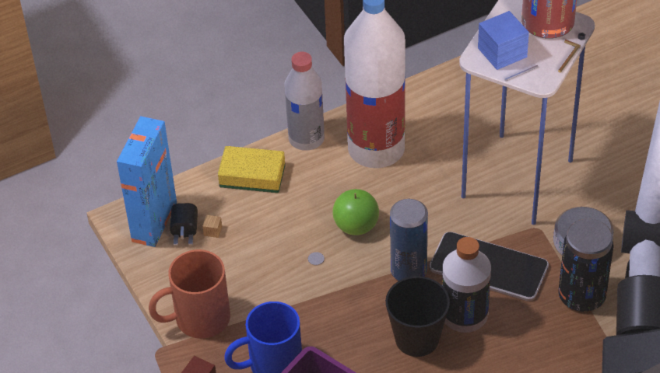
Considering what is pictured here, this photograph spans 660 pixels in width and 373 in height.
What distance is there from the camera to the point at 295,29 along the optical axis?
150.18 inches

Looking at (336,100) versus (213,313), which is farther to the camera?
(336,100)

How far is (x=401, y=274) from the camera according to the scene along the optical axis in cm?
247.8

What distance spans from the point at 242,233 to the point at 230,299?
0.404ft

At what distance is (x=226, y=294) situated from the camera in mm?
2415

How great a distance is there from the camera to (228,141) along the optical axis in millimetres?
3602

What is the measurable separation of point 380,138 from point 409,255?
0.755ft

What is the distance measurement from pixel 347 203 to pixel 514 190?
26.7 centimetres

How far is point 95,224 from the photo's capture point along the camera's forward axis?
8.489 ft

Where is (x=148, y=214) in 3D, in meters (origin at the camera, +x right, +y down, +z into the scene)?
(-0.262, 0.041, 2.498)

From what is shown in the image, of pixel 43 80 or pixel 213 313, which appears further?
pixel 43 80

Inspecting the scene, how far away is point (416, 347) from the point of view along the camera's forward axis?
2.387m

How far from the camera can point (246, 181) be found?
2.605 meters

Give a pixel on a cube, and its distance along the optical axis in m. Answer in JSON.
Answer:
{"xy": [503, 40], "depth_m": 2.335}

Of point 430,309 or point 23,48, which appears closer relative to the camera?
point 430,309

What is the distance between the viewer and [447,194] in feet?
8.542

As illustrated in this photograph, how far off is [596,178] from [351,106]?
0.389 metres

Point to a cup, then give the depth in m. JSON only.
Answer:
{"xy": [417, 314], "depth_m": 2.437}

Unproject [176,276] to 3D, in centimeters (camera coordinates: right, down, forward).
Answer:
(-21.5, 12.6, 242.5)
